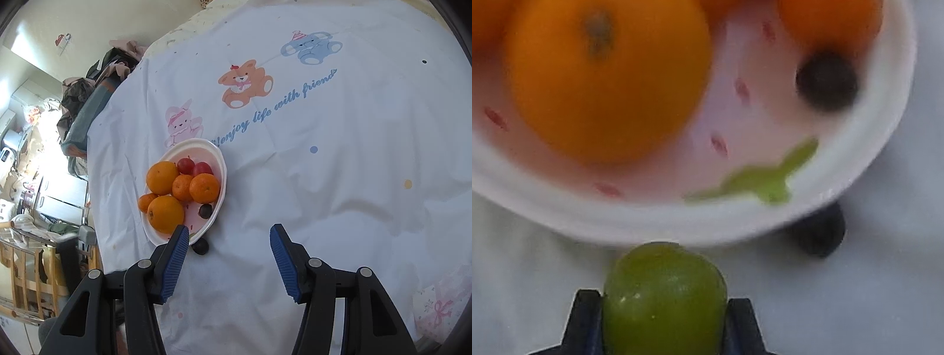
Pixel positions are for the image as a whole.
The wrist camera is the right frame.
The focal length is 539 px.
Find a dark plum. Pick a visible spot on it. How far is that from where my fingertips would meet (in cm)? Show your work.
Where the fingertips would meet: at (659, 316), depth ≈ 13.1 cm
Dark plum: at (826, 79), depth ≈ 18.2 cm
Ahead = object depth − fingertip depth = 18.2 − 13.1 = 5.1 cm
Right of the fingertips ≈ 5.9 cm
Down from the fingertips ≈ -6.9 cm
Distance = √(ahead² + right² + down²) = √(5.1² + 5.9² + (-6.9)²) = 10.4 cm
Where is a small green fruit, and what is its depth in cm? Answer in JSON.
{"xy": [664, 313], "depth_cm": 11.3}
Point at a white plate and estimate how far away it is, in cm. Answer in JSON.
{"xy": [886, 132], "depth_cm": 16.9}
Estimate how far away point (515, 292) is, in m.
0.16
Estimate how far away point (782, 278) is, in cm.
17.3
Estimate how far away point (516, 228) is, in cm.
16.6
